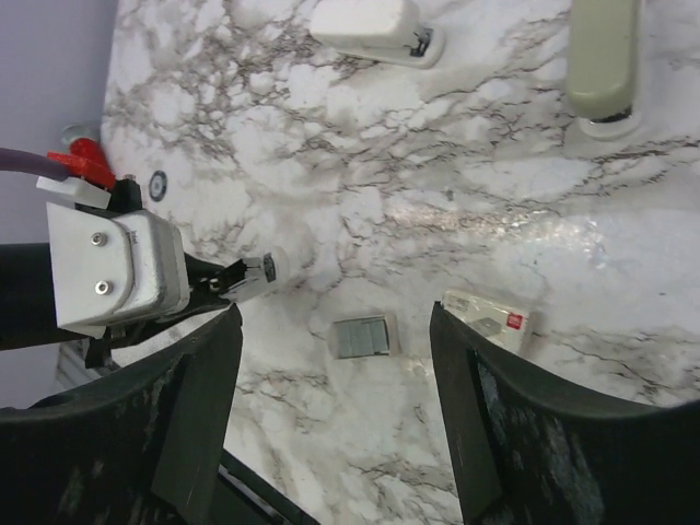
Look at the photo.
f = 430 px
the spot at pixel column 3, row 293 range from camera: 0.20 metres
the spot at pixel column 174, row 187 camera depth: 0.51 metres
dist the spot at pixel column 505, row 230 to the spot at pixel column 174, row 187: 0.40 metres
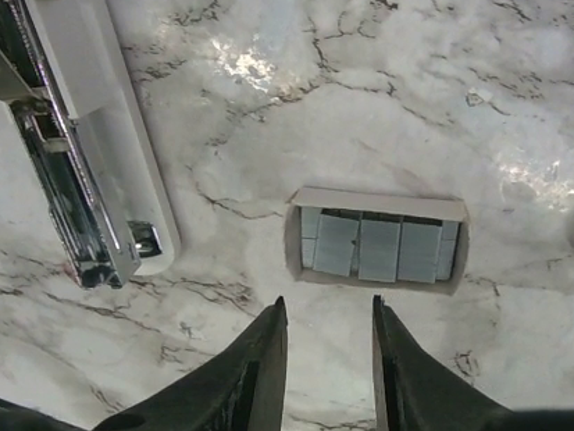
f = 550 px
the spot at pixel column 178, row 192 range from camera: 0.19 metres
the spot at pixel column 452, row 388 camera depth: 0.08 metres
dist the spot at pixel column 178, row 192 to the spot at pixel column 270, row 117: 0.04 metres
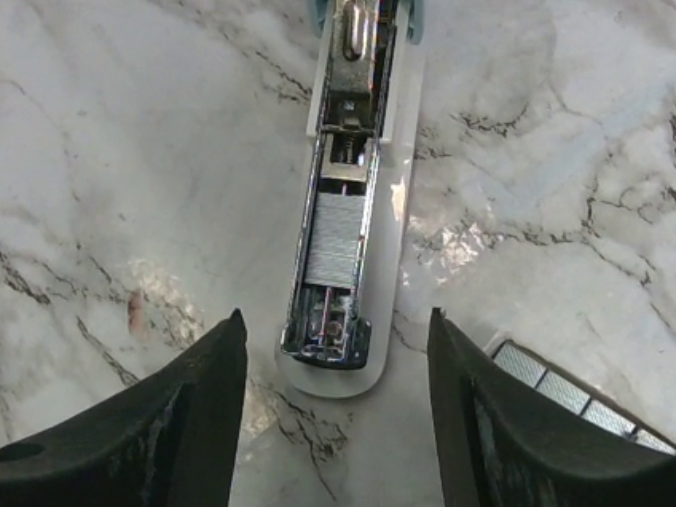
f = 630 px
the spot at pixel column 431, row 104 range from camera: 0.18 metres
the spot at pixel column 597, row 251 camera depth: 0.17 metres
dist the spot at pixel column 625, row 182 to the spot at pixel column 96, row 13: 0.17 metres
